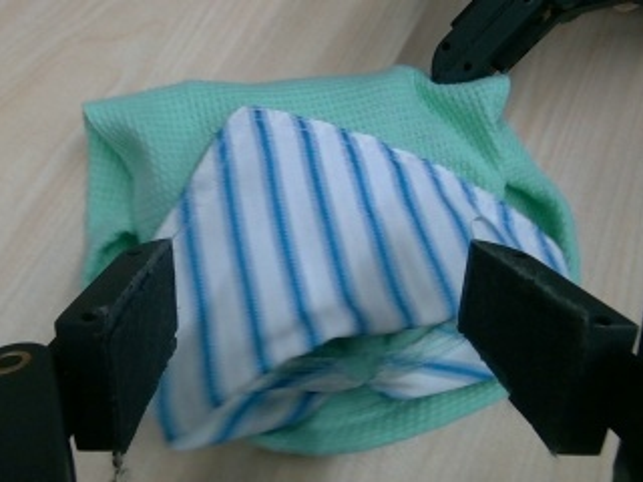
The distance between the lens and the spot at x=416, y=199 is 13.1 centimeters.
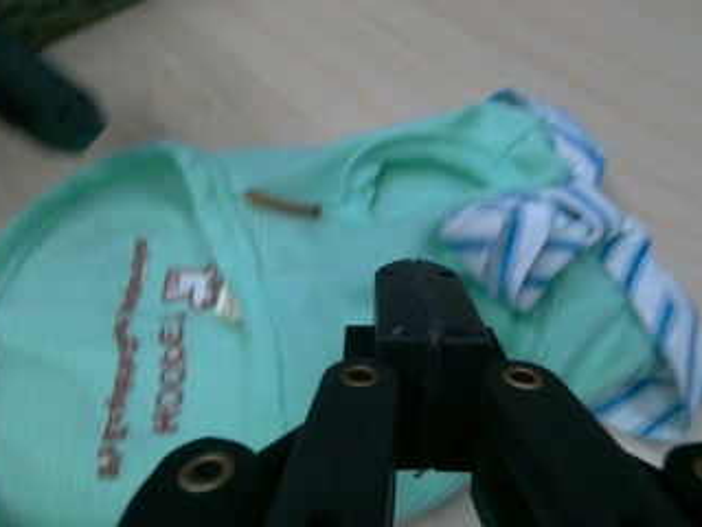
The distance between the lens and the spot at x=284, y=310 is 17.8 centimeters.
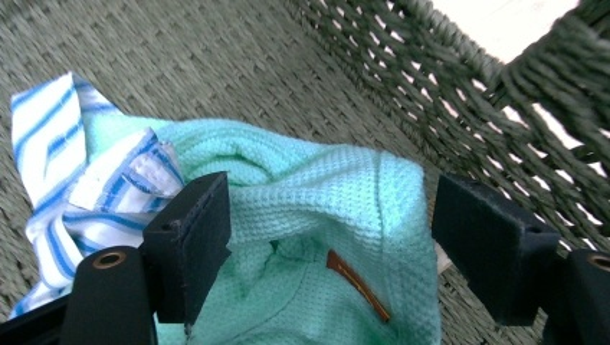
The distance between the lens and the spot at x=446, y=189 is 9.3 centimeters.
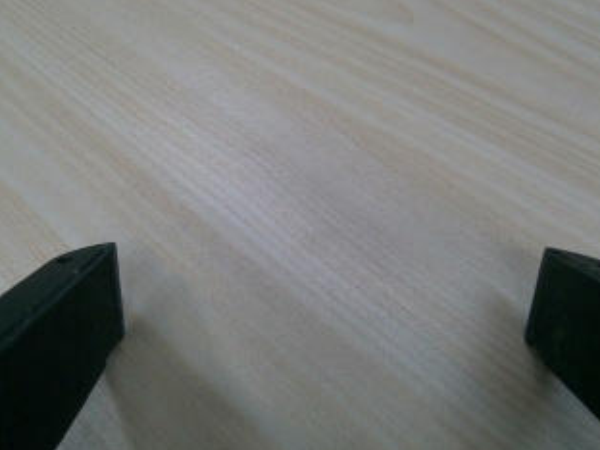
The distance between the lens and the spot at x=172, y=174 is 11.6 centimeters.
